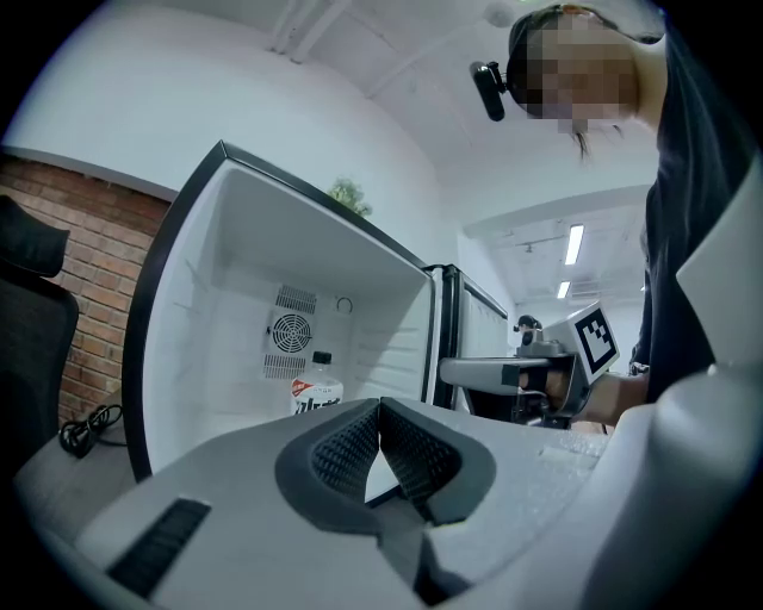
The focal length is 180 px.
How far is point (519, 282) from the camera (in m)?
3.96
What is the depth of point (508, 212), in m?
1.20
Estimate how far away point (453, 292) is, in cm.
33.9
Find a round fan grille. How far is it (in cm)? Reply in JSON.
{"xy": [287, 334], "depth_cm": 35.1}
